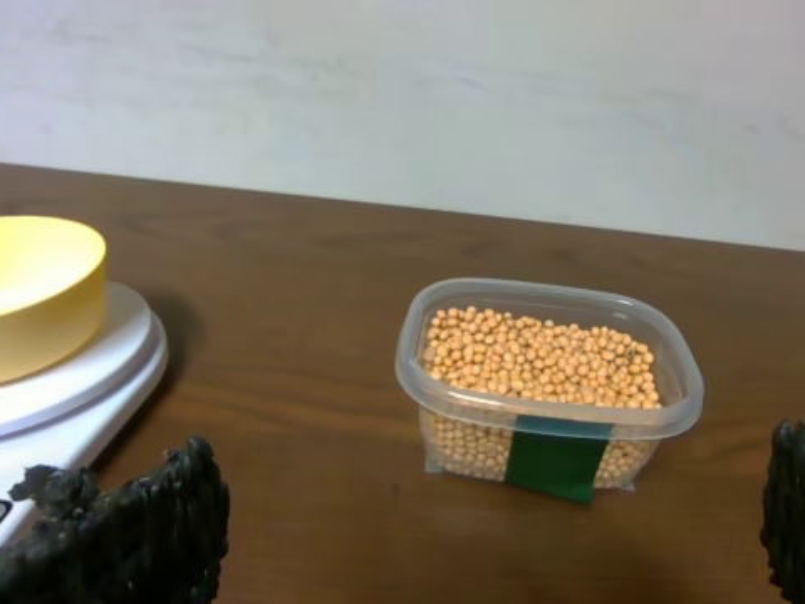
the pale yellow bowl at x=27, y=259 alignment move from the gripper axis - Left by 27.5 cm and down by 4.1 cm
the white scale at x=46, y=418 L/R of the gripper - Left
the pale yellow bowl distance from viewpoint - 32.3 cm
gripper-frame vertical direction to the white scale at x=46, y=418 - Down
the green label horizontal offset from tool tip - Right by 3.4 cm
